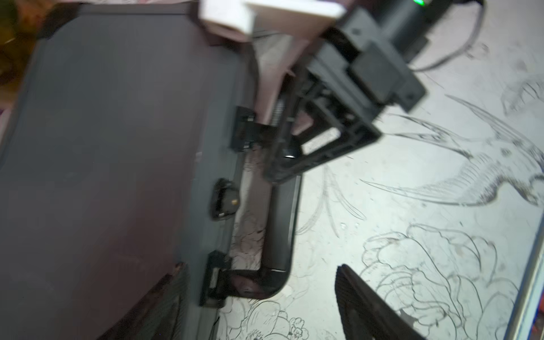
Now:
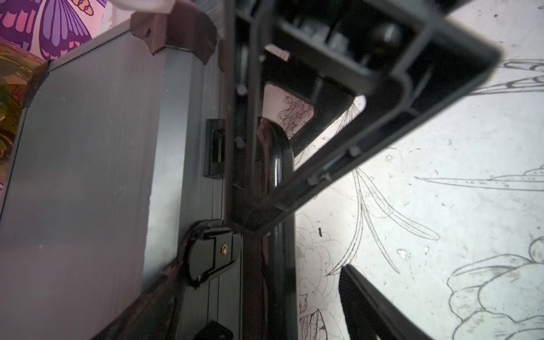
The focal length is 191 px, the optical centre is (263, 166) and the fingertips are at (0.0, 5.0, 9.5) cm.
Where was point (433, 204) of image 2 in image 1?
[366, 198]
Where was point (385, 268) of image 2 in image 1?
[330, 233]
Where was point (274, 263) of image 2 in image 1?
[276, 214]
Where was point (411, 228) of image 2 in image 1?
[351, 210]
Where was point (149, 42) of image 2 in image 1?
[208, 34]
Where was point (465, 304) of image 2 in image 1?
[370, 257]
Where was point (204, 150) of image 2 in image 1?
[231, 128]
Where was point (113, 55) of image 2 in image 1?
[165, 29]
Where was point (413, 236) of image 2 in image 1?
[351, 216]
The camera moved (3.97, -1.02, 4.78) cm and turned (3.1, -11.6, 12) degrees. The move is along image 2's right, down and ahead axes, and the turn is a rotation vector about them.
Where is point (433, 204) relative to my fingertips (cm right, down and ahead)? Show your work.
Match in image 1: (366, 198)
Lens distortion: small
Corrected for the turn = (366, 198) rotated by (-3.1, 11.6, -12) degrees = (431, 184)
Disparity in y = 184 - 204 = -20 px
Pixels from centre = 184 - 166 = 18 px
Depth = (focal length × move down - pixels from centre × move ahead) / disparity = (191 × (-1.02) - 18 × 4.78) / (-20) = (-194.82 - 86.04) / (-20) = -280.86 / (-20) = 14.0 cm
Right of the camera ≈ 12.5 cm
Down from the camera ≈ 2.6 cm
From the fingertips = (right, down, depth) - fingertips = (12.5, 2.6, 14.0) - (0.0, 5.0, 9.5) = (12.5, -2.4, 4.5) cm
Between the fingers? no
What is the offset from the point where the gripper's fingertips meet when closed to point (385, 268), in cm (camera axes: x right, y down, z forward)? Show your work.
Match in image 1: (330, 233)
Lens distortion: small
Corrected for the turn = (330, 233) rotated by (-3.1, 11.6, -12) degrees = (395, 231)
Disparity in y = 231 - 268 = -37 px
Pixels from centre = 231 - 166 = 65 px
Depth = (focal length × move down - pixels from centre × move ahead) / disparity = (191 × (-1.02) - 65 × 4.78) / (-37) = (-194.82 - 310.7) / (-37) = -505.52 / (-37) = 13.7 cm
Right of the camera ≈ 8.8 cm
Down from the camera ≈ 6.9 cm
From the fingertips = (right, down, depth) - fingertips = (8.8, 6.9, 13.7) - (0.0, 5.0, 9.5) = (8.8, 1.9, 4.2) cm
Between the fingers? no
